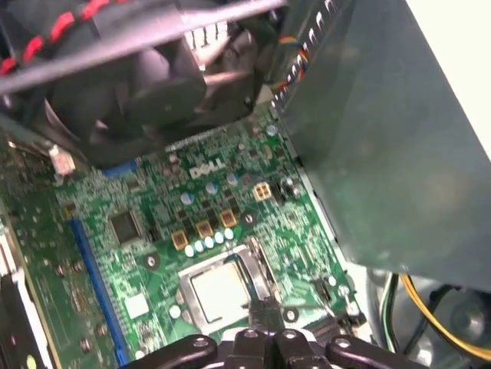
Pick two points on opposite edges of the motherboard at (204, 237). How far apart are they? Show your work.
Real span: about 18.1 cm
Opposite edges: (31, 287), (314, 206)
Apparent span = sqrt((314 - 31)^2 + (287 - 206)^2) = 294 px
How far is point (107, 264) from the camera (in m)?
0.209
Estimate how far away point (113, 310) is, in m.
0.205
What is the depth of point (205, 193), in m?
0.225
